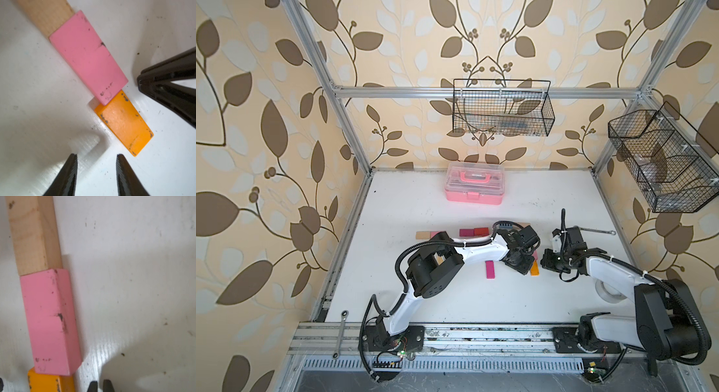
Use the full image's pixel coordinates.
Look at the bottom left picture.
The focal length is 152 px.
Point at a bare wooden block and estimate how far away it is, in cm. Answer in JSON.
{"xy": [30, 222], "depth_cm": 8.7}
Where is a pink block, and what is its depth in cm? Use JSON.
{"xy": [51, 321], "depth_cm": 9.1}
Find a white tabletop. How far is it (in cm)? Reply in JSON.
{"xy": [182, 265], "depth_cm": 7.7}
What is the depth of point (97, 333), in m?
0.100
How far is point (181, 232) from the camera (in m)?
0.075
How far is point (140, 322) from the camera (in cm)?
8.8
